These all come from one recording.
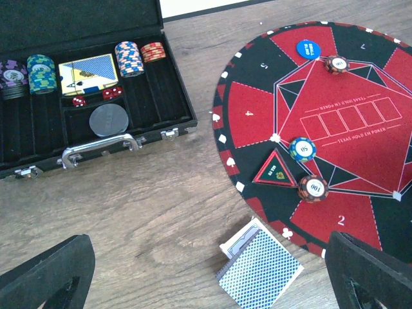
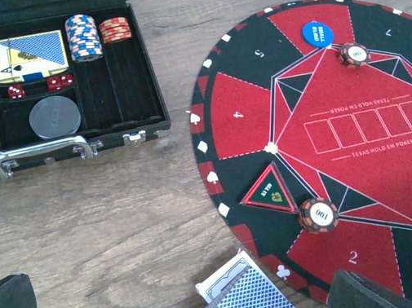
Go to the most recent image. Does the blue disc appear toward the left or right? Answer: right
